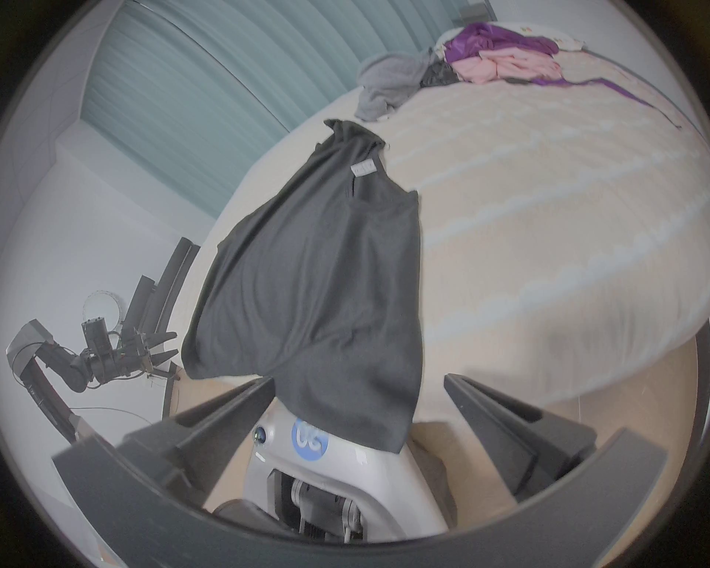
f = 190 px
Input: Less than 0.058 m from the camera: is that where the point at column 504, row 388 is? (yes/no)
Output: no
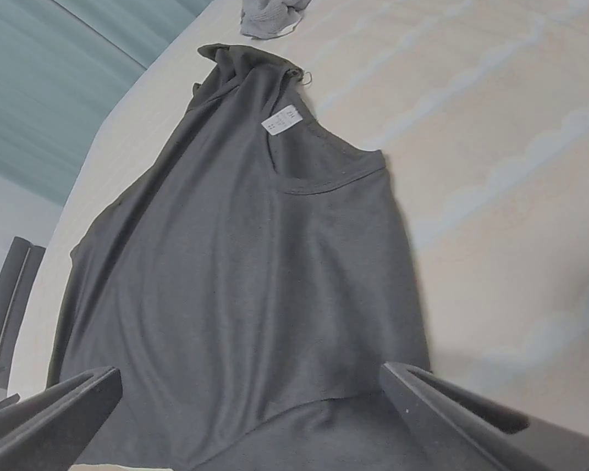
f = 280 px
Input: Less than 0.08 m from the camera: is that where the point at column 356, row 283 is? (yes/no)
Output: no
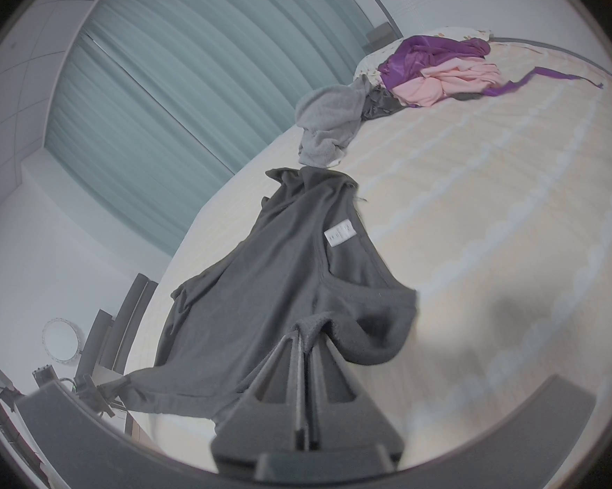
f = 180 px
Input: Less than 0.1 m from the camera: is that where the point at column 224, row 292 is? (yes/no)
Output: no
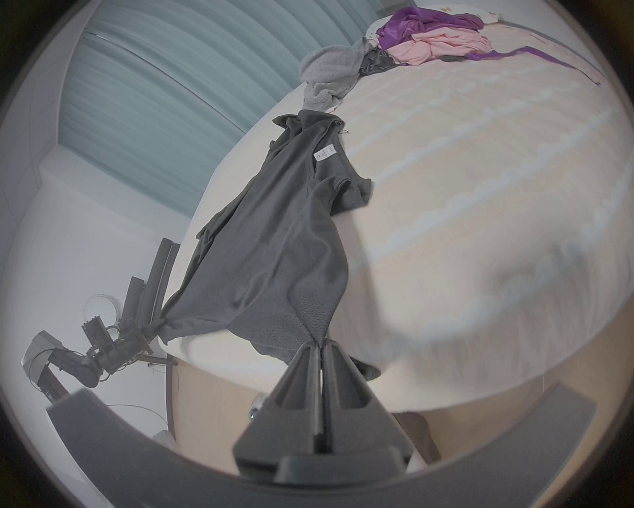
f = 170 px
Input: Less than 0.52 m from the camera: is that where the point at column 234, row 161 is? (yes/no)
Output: no
